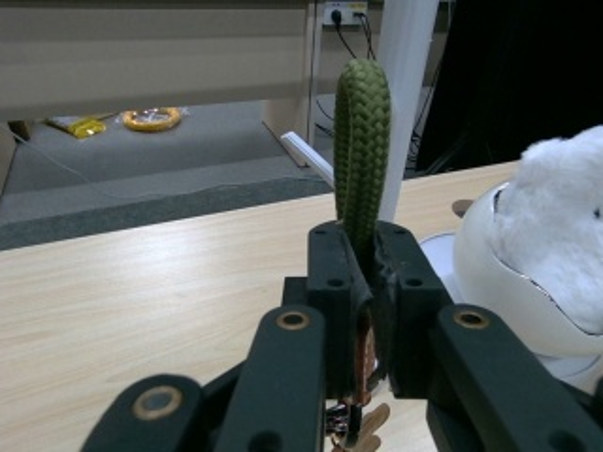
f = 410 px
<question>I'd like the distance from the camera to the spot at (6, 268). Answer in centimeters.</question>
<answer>35.2 cm</answer>
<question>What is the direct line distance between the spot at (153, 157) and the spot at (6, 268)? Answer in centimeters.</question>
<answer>158.7 cm</answer>
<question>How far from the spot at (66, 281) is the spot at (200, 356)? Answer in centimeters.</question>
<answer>14.0 cm</answer>
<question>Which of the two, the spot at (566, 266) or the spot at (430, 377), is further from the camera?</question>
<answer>the spot at (566, 266)</answer>
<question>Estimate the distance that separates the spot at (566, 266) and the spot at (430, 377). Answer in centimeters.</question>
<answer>21.5 cm</answer>
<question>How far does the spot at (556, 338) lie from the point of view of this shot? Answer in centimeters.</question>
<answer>24.0 cm</answer>
